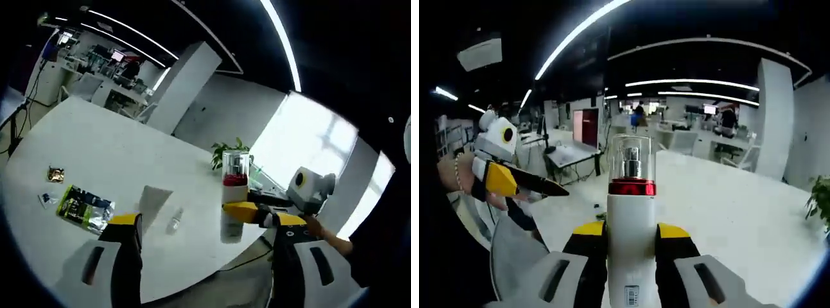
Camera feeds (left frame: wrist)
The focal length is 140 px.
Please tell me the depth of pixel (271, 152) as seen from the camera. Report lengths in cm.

From where the picture was taken, pixel (271, 152) is about 244.7 cm away.

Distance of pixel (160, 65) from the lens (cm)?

Pixel (160, 65) appears at a camera distance of 496.7 cm.

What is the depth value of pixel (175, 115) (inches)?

The z-distance from the camera to pixel (175, 115) is 121.9 in.

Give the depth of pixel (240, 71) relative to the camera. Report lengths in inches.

In camera coordinates, pixel (240, 71) has a depth of 124.5 in.

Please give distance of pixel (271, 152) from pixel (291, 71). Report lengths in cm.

The distance of pixel (271, 152) from pixel (291, 71) is about 157.0 cm.

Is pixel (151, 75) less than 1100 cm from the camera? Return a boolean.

True

